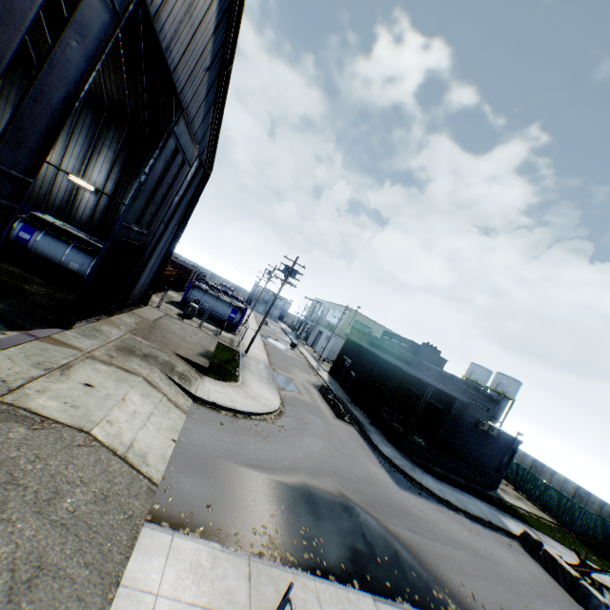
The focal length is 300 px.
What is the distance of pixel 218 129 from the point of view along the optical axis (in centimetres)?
1819

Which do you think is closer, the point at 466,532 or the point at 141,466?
the point at 141,466

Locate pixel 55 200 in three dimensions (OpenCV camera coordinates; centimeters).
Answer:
(-1707, -715, 2089)

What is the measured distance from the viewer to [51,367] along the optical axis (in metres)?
9.76

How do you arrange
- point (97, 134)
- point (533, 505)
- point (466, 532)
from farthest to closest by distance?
point (533, 505), point (97, 134), point (466, 532)

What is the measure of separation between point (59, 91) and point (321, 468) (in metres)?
15.8

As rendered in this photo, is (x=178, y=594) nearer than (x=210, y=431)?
Yes

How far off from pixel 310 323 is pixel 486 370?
36.1 meters

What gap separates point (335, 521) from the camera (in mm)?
10891

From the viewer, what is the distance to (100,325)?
15.1m

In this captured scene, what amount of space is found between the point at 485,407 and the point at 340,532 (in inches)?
822

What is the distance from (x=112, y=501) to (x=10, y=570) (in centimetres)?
219

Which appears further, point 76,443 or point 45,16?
point 45,16

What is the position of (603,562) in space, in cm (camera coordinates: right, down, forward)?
(2224, 1919, 2270)

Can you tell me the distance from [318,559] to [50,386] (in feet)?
30.3

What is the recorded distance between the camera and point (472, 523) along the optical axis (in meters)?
17.2

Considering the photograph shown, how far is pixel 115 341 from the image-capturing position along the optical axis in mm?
14180

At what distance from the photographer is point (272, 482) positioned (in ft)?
36.7

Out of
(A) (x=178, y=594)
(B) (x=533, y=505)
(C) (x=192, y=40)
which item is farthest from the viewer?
(B) (x=533, y=505)

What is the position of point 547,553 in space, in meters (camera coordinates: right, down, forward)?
(13.25, 13.56, 16.66)

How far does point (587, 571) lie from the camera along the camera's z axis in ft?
55.6

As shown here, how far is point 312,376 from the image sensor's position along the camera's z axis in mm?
34562

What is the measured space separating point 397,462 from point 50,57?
23.7 metres
